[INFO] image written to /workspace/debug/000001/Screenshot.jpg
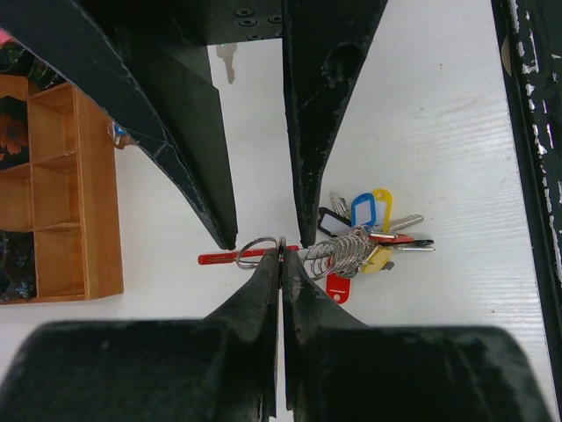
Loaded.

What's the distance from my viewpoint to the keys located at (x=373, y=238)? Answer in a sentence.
The depth at the keys located at (x=373, y=238) is 28.2 centimetres.

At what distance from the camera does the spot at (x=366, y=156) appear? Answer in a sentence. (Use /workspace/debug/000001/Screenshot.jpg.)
The distance between the lens and the spot at (x=366, y=156) is 31.4 centimetres.

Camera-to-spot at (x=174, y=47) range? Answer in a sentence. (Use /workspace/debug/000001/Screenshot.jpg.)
The camera is separated from the spot at (x=174, y=47) by 9.3 centimetres.

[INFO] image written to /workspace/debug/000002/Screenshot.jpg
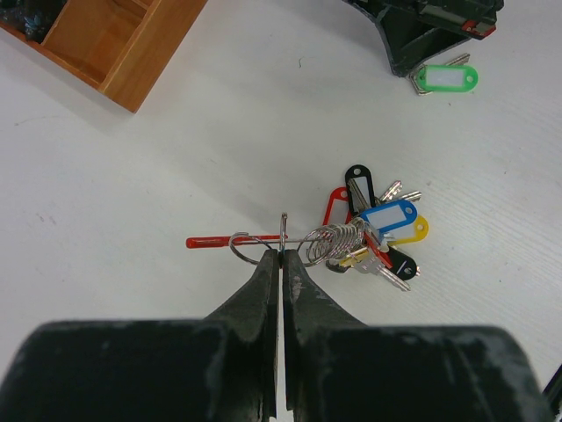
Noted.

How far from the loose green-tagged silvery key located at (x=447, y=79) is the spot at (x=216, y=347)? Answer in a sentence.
The direct distance between the spot at (x=216, y=347) and the loose green-tagged silvery key located at (x=447, y=79) works out to 31.8 centimetres.

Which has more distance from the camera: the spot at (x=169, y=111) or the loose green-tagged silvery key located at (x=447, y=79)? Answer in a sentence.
Checking the loose green-tagged silvery key located at (x=447, y=79) against the spot at (x=169, y=111), the farther from the camera turns out to be the spot at (x=169, y=111).

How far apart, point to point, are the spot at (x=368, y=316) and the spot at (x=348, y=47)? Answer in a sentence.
As the crow flies, the spot at (x=368, y=316) to the spot at (x=348, y=47) is 23.6 centimetres.

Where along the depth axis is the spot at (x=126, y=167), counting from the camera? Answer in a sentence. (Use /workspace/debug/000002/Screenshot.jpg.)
Along the camera's viewing axis, the spot at (x=126, y=167) is 34.1 centimetres out.

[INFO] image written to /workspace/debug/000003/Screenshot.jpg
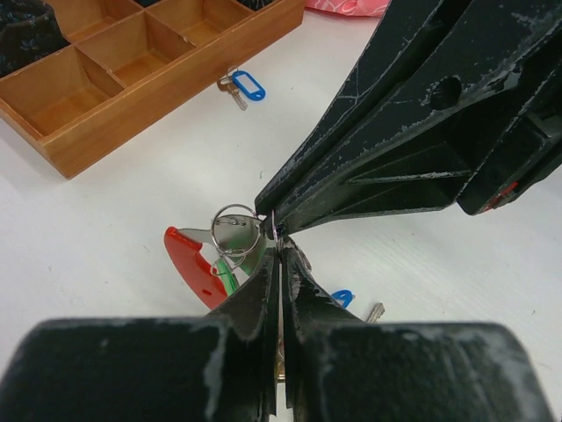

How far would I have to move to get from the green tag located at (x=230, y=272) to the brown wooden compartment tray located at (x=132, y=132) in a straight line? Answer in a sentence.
In the real scene, the green tag located at (x=230, y=272) and the brown wooden compartment tray located at (x=132, y=132) are separated by 23.3 centimetres, point to point.

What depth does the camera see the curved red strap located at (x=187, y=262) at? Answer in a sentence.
From where the picture was taken, the curved red strap located at (x=187, y=262) is about 18.5 centimetres away.

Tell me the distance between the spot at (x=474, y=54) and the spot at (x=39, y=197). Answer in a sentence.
The Euclidean distance from the spot at (x=474, y=54) to the spot at (x=39, y=197) measures 33.6 centimetres.

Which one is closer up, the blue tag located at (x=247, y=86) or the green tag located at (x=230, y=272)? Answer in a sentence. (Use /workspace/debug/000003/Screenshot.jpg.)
In the comparison between the blue tag located at (x=247, y=86) and the green tag located at (x=230, y=272), the closer to the camera is the green tag.

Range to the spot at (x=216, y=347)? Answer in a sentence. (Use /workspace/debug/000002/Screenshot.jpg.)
The estimated depth of the spot at (x=216, y=347) from the camera is 3.2 centimetres.

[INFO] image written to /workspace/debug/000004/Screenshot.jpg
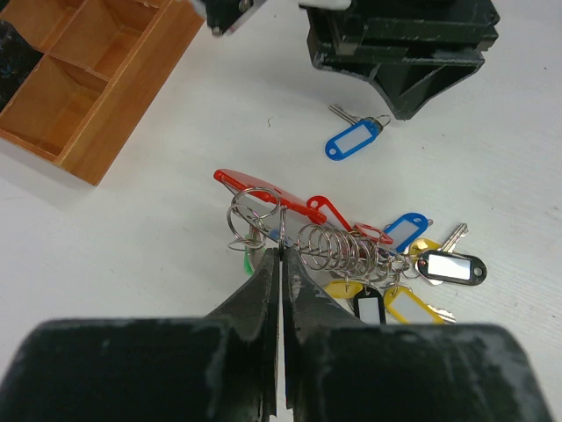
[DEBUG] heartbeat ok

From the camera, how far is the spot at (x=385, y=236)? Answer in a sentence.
Seen from the camera, the spot at (x=385, y=236) lies at a depth of 26.4 centimetres.

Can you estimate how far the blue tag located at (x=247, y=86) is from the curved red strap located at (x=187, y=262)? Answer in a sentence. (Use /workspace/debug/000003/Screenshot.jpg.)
The Euclidean distance from the curved red strap located at (x=187, y=262) to the blue tag located at (x=247, y=86) measures 25.7 centimetres.

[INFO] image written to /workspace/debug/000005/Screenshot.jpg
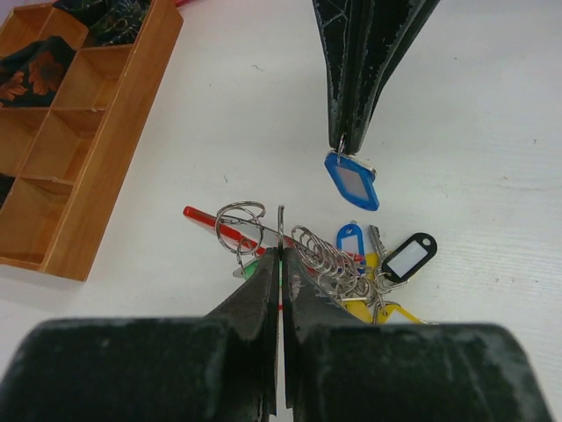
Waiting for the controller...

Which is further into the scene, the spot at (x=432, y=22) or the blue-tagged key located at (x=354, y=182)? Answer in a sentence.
Of the pair the spot at (x=432, y=22) and the blue-tagged key located at (x=354, y=182), the one farther out is the spot at (x=432, y=22).

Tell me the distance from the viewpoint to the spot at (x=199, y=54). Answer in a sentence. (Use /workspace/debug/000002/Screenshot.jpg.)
By my estimate, the spot at (x=199, y=54) is 33.8 centimetres from the camera.

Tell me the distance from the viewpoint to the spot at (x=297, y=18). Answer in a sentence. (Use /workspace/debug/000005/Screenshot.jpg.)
The spot at (x=297, y=18) lies at roughly 38.8 centimetres from the camera.

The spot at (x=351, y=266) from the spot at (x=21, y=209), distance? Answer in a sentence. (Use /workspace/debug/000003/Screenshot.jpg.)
In the real scene, the spot at (x=351, y=266) and the spot at (x=21, y=209) are separated by 28.4 centimetres, point to point.

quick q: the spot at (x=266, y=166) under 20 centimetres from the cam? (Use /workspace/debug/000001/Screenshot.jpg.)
No

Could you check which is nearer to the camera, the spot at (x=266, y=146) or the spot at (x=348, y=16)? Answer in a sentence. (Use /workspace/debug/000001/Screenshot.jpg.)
Of the spot at (x=266, y=146) and the spot at (x=348, y=16), the lower depth value goes to the spot at (x=348, y=16).

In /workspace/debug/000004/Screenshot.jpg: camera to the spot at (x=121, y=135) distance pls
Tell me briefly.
The spot at (x=121, y=135) is at a depth of 32.2 centimetres.

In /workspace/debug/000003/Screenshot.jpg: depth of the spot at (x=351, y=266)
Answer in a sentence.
Along the camera's viewing axis, the spot at (x=351, y=266) is 29.2 centimetres out.

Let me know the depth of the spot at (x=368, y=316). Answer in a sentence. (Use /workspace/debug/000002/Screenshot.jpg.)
The spot at (x=368, y=316) has a depth from the camera of 28.2 centimetres.

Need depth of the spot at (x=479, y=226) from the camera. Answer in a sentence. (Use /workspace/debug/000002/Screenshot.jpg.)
The z-distance from the camera to the spot at (x=479, y=226) is 27.3 centimetres.

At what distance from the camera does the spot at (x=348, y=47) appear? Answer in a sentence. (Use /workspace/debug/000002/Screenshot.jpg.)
From the lens, the spot at (x=348, y=47) is about 30.9 centimetres away.

